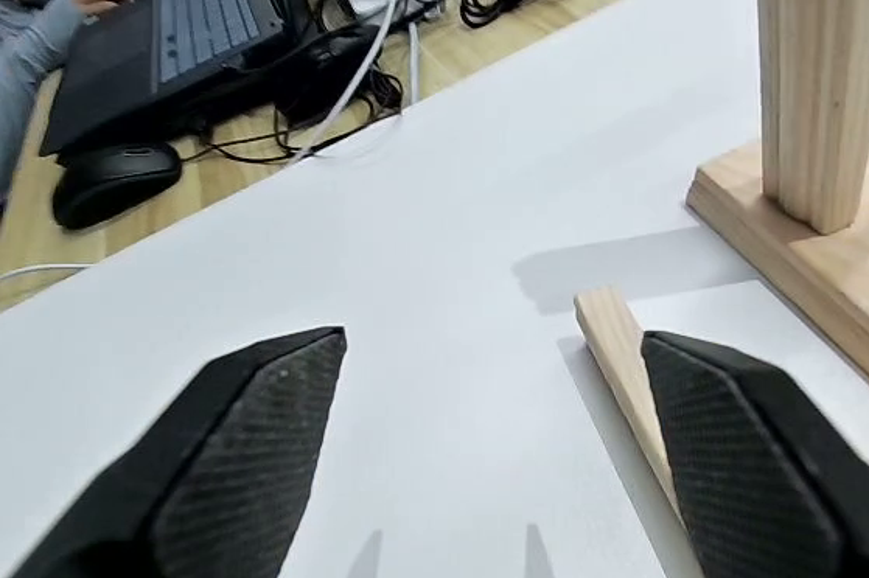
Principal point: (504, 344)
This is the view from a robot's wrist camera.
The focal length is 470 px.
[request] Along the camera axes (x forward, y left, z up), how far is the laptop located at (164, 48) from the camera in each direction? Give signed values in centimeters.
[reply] (48.8, 34.6, 29.4)
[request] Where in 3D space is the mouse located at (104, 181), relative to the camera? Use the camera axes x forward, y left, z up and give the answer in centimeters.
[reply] (39.3, 32.7, 12.5)
